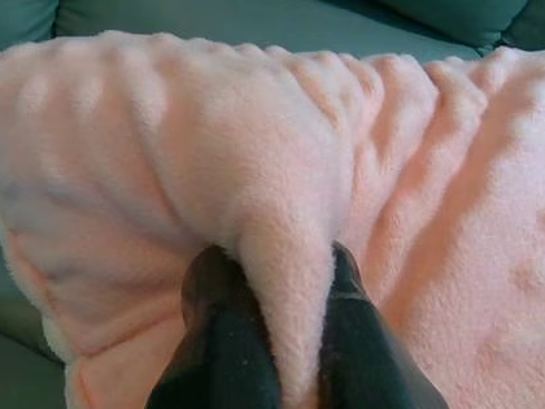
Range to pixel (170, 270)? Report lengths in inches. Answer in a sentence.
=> It's about 4.3 in away.
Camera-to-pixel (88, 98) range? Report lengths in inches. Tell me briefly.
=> 4.7 in or so.
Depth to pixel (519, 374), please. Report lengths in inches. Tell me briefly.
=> Estimated at 3.6 in.
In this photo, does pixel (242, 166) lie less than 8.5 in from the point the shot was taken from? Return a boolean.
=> true
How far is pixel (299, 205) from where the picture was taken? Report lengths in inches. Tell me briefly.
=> Looks like 3.1 in.
